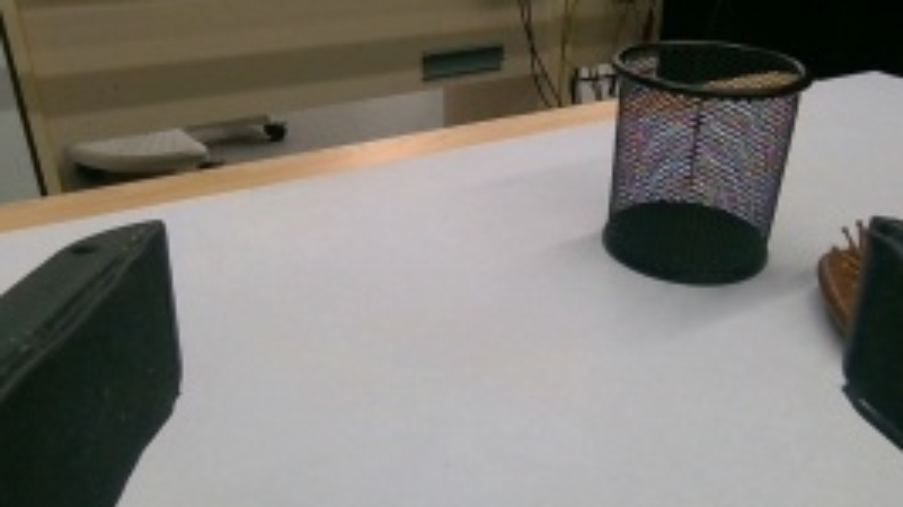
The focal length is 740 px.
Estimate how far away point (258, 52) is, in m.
1.481
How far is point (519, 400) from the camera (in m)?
0.278
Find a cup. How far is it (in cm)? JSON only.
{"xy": [705, 92], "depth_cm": 30.7}
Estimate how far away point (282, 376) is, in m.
0.291
